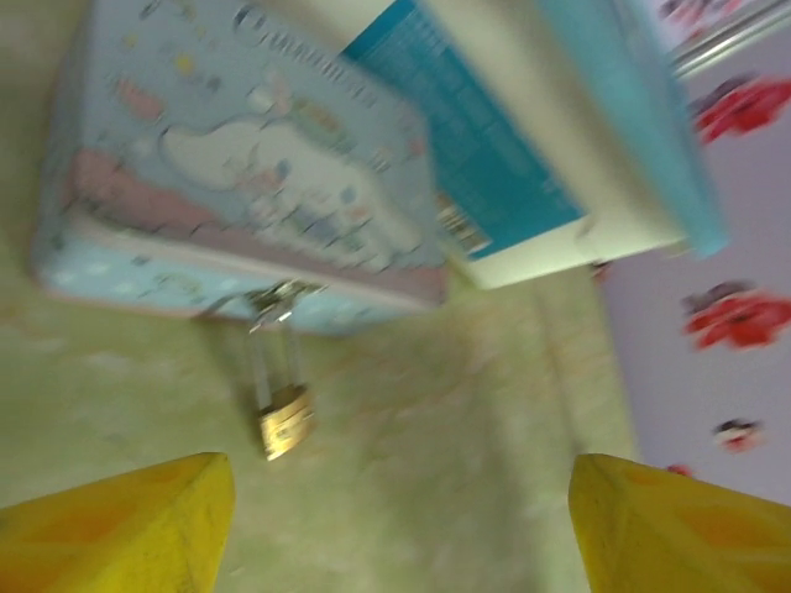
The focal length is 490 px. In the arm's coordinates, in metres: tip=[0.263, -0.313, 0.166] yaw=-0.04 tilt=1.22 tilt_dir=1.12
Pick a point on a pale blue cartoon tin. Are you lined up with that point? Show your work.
Pale blue cartoon tin: at (226, 159)
Going straight down, the gripper lands at: (113, 503)
Offset right in the picture ~ -0.021 m (measured parallel to the ground, though from here the point appears right of the landing spot)
Offset up in the picture ~ 0.112 m
Picture right, in the arm's axes = (cos(yaw), sin(yaw)) = (cos(-0.04), sin(-0.04)) = (0.999, -0.040)
Picture up, in the arm's axes = (-sin(yaw), cos(yaw)) = (0.040, 0.999)
Move = offset right * picture right + offset up * picture up = -0.021 * (0.999, -0.040) + 0.112 * (0.040, 0.999) = (-0.016, 0.113) m
Target = tip + move = (0.263, -0.313) + (-0.016, 0.113) = (0.247, -0.200) m
Distance to move = sqrt((-0.016)**2 + 0.113**2) = 0.114 m
Lined up (within 0.02 m)? 0.114 >= 0.02, so no
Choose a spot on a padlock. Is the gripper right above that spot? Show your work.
Padlock: at (287, 423)
Going straight down, the gripper lands at: (113, 503)
Offset right in the picture ~ 0.059 m
Offset up in the picture ~ 0.040 m
Picture right, in the arm's axes = (cos(yaw), sin(yaw)) = (cos(-0.04), sin(-0.04)) = (0.999, -0.040)
Picture up, in the arm's axes = (-sin(yaw), cos(yaw)) = (0.040, 0.999)
Move = offset right * picture right + offset up * picture up = 0.059 * (0.999, -0.040) + 0.040 * (0.040, 0.999) = (0.061, 0.038) m
Target = tip + move = (0.263, -0.313) + (0.061, 0.038) = (0.324, -0.275) m
Distance to move = sqrt(0.061**2 + 0.038**2) = 0.072 m
Lined up (within 0.02 m)? 0.072 >= 0.02, so no
